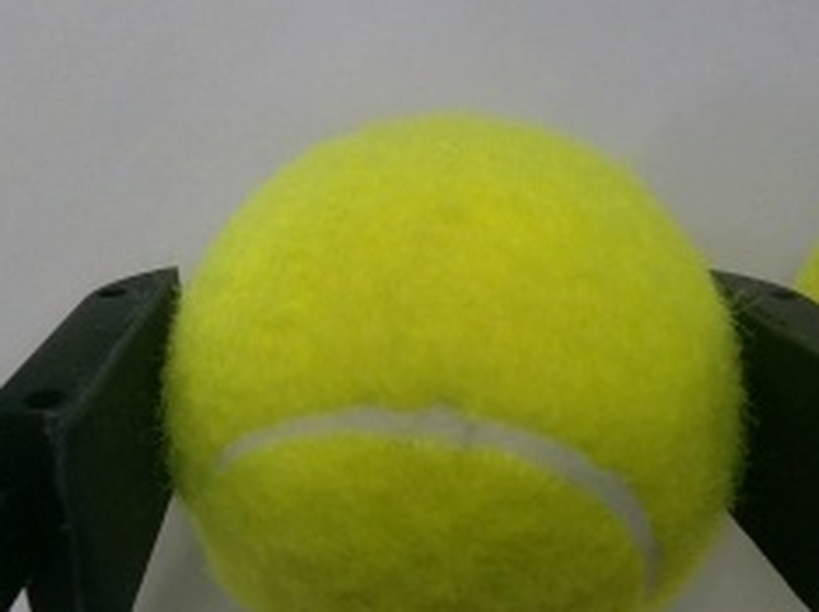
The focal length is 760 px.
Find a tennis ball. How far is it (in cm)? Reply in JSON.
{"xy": [453, 361], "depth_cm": 7.2}
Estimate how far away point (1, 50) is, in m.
0.131
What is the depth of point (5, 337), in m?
0.118
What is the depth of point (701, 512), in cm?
8.4
